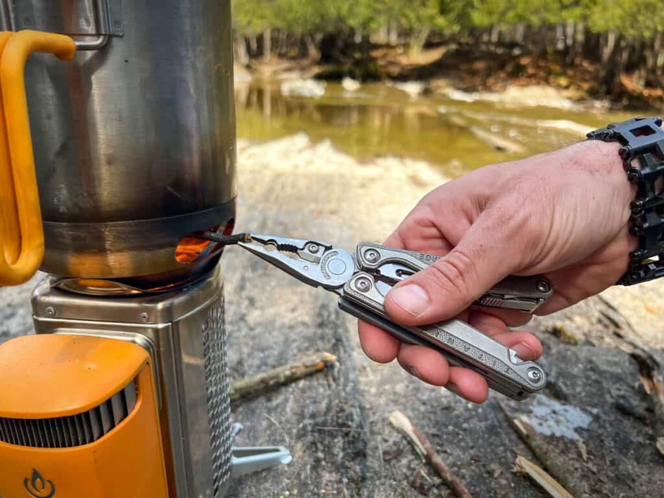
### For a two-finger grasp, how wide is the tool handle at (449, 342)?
1.7cm

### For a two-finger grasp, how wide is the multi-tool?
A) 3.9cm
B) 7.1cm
A

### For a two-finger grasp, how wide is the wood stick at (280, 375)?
1.3cm

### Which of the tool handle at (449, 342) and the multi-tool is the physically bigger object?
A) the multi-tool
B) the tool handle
A

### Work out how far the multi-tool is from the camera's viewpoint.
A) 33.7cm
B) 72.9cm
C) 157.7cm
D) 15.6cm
A

